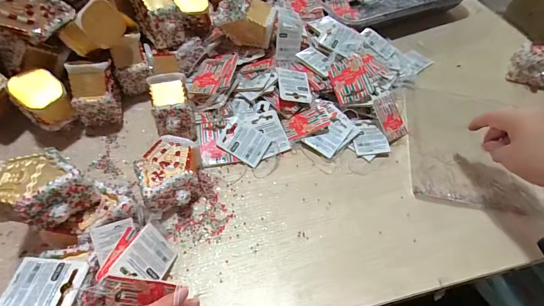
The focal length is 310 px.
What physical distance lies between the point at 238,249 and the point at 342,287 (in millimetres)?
111

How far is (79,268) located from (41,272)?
30 millimetres

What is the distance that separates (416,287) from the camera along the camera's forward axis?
0.314 m

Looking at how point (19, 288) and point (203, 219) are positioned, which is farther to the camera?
point (203, 219)

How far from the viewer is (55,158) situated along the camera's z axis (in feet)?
0.921

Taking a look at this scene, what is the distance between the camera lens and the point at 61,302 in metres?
0.244

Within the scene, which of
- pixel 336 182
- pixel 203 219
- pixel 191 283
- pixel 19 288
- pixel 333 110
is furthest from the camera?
pixel 333 110

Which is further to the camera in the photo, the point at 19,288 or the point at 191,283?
the point at 191,283

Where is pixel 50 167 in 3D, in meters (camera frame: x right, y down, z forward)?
(-0.199, 0.013, 0.280)

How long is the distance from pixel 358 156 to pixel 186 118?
0.741ft

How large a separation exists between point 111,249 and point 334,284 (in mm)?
213

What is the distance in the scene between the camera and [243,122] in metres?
0.402

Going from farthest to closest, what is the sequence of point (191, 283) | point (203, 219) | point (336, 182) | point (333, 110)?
point (333, 110), point (336, 182), point (203, 219), point (191, 283)

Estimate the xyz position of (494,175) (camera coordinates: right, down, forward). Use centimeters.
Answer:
(28.7, 2.9, 40.2)

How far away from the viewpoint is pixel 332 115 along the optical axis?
0.422 metres

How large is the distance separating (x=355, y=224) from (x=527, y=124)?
0.196 meters

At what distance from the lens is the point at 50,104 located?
0.356m

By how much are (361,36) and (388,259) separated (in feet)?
1.095

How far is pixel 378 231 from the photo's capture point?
347 mm

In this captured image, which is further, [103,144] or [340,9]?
[340,9]

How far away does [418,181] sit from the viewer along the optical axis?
39.0 cm

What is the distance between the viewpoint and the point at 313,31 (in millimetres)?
513

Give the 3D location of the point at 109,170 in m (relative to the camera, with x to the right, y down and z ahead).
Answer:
(-0.199, 0.021, 0.382)
